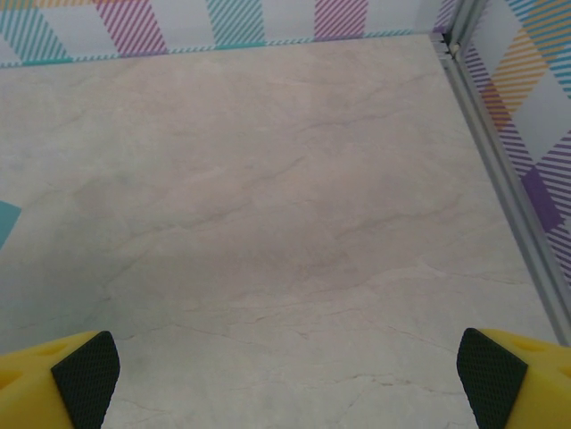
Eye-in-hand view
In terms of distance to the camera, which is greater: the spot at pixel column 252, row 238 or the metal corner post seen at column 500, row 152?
the metal corner post seen at column 500, row 152
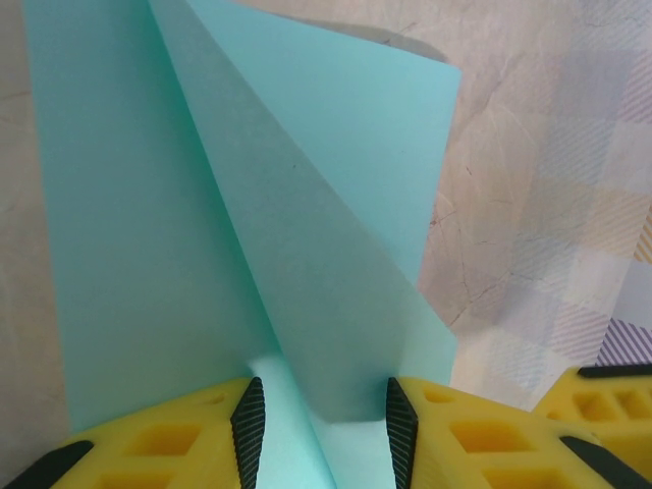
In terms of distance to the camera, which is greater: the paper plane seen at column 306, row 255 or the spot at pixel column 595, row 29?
the spot at pixel column 595, row 29
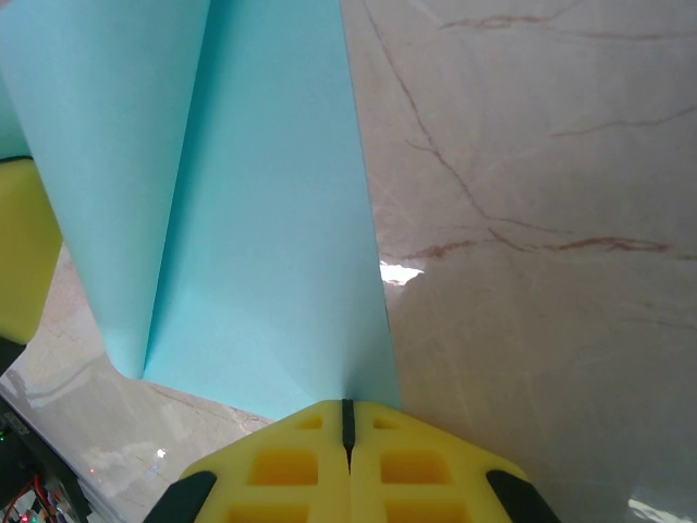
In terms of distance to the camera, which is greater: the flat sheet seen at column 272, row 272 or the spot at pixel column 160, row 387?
the spot at pixel column 160, row 387
